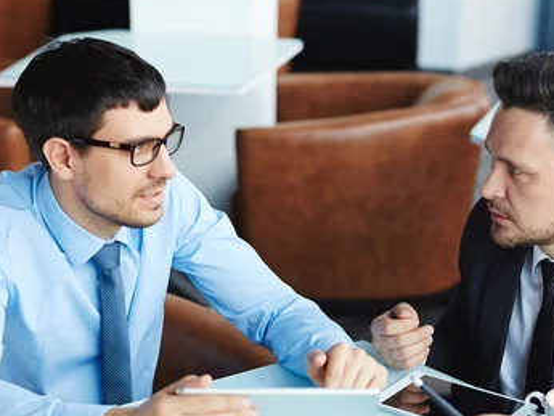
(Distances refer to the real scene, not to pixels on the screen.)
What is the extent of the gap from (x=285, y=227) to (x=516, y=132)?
1937 millimetres

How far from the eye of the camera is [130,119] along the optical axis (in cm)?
218

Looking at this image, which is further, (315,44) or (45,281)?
(315,44)

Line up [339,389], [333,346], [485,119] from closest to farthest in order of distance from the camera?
[339,389] < [333,346] < [485,119]

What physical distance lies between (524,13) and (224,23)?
503 cm

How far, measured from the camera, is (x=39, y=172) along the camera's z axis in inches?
89.5

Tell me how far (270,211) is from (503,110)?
186cm

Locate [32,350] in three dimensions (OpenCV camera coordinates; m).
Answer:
(-0.44, 0.26, 2.22)

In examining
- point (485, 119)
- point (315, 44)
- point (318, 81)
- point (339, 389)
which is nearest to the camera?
point (339, 389)

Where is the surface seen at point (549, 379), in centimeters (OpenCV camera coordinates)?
(49, 31, 217)

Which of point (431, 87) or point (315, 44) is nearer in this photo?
point (431, 87)

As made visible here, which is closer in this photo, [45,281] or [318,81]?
[45,281]

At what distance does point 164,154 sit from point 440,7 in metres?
6.32

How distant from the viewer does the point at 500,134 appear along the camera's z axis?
2.15 m

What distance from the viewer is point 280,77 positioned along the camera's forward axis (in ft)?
15.5

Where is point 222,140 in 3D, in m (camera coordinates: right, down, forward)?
(-0.20, -0.25, 4.57)

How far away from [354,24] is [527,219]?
17.8 feet

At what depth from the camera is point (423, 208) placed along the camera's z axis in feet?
13.5

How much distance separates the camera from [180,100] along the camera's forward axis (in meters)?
4.59

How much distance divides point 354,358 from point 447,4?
257 inches

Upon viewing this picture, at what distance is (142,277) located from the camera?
7.67 ft

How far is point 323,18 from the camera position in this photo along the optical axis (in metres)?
7.44

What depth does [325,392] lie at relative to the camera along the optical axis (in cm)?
170
